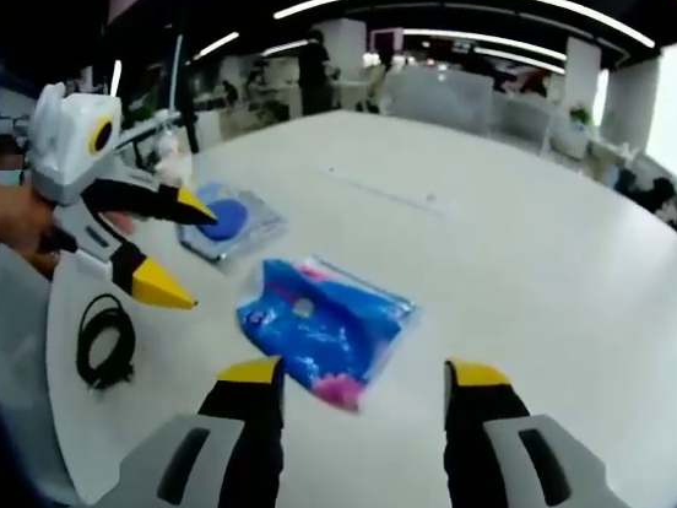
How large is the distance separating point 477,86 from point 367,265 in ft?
3.540

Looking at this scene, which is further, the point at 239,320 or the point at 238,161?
the point at 238,161

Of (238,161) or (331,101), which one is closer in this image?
(238,161)

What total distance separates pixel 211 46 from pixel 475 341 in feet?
19.231

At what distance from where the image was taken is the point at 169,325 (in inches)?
8.50

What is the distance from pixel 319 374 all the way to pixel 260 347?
57 millimetres

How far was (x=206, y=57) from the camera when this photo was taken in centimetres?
343.8

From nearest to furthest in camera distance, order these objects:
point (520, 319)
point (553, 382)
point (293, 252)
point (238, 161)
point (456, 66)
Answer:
point (553, 382)
point (520, 319)
point (293, 252)
point (238, 161)
point (456, 66)

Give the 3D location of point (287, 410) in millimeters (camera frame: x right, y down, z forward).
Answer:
(-38, 112, 160)

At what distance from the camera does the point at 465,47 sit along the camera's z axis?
2.043 metres

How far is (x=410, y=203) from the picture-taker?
0.370 metres

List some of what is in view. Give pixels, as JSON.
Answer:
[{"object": "coiled black cable", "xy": [104, 341]}]

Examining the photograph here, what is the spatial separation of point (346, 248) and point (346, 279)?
49 mm

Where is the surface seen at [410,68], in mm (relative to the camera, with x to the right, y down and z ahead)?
(323, -884, 970)

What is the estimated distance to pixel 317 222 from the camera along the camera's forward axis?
1.117 feet

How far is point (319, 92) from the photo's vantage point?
2.996 meters

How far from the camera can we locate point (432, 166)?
487 mm

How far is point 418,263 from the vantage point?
0.271m
